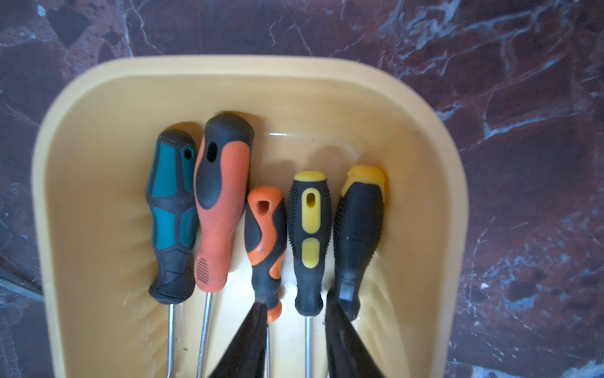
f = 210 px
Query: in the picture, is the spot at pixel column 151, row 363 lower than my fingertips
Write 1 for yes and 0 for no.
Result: 1
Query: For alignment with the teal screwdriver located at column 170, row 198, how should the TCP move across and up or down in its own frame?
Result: left 7.1 cm; up 3.1 cm
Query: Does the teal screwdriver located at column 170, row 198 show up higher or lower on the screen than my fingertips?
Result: higher
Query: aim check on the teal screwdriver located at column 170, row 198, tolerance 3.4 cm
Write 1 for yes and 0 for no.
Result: 0
